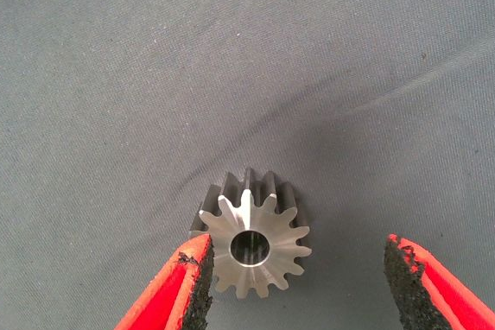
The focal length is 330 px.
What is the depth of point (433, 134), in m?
0.151
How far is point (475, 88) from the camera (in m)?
0.145
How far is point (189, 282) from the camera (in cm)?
7.5
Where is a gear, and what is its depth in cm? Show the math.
Location: (247, 218)
Edge pixels: (227, 177), (271, 283)
Span in the image = sqrt((271 - 227)^2 + (283 - 177)^2) = 115 px
Real span: about 4.8 cm
Depth = focal length * real span / span in the image = 330 * 4.8 / 115 = 13.8 cm
